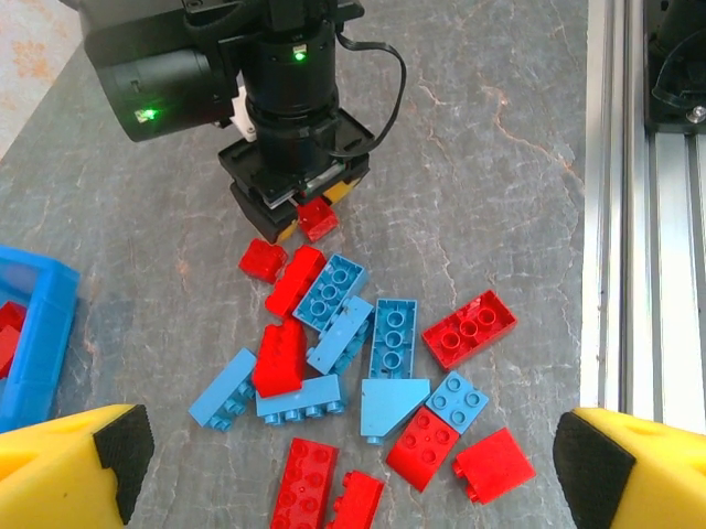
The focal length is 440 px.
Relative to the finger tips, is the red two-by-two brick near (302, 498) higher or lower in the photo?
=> Lower.
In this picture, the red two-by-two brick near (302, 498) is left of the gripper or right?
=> Left.
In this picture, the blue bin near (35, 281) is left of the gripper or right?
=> Left.
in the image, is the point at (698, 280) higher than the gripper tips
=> Yes.
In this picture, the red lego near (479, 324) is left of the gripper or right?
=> Right.
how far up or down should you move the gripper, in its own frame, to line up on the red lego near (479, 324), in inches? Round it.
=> 4 inches down.
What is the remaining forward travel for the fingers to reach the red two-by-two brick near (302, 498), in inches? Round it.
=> 5 inches.
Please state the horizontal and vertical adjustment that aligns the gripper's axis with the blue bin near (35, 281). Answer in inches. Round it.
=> 11 inches left / 4 inches down.
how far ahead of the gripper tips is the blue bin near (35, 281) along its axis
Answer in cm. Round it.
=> 27 centimetres.
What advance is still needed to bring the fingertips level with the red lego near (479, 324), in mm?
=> 202 millimetres.
